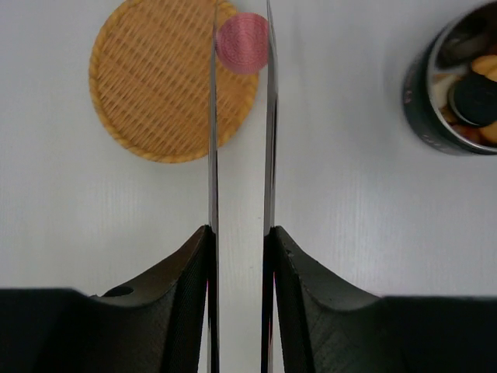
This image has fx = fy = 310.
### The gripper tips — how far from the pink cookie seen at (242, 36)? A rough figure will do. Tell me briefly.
Around 16 centimeters, I'd say.

